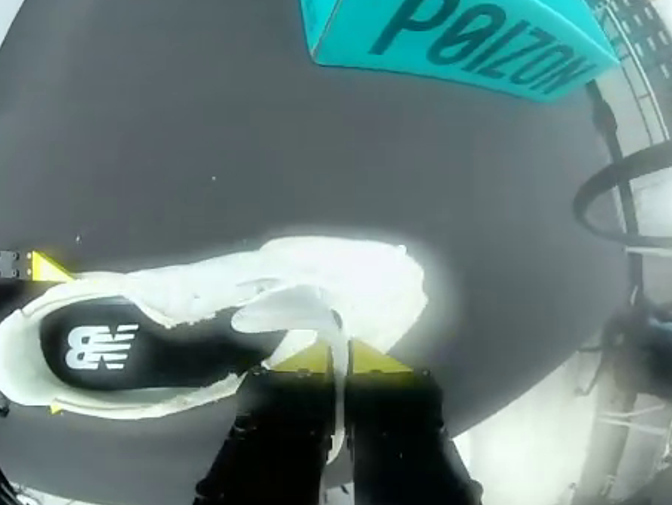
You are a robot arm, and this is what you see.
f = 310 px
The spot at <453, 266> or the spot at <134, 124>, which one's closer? The spot at <134, 124>, by the look of it.
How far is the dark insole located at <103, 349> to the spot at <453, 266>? Estimated: 30 cm.
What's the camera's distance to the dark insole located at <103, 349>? The dark insole located at <103, 349> sits about 16 cm away.
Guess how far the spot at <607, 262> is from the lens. It's roughly 41 cm from the lens.
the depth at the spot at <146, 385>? Roughly 17 cm.
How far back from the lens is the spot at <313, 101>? The camera is 26 cm from the spot at <313, 101>.
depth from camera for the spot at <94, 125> Maybe 20 cm.
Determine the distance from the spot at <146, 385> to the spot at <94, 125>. My estimate is 22 cm.
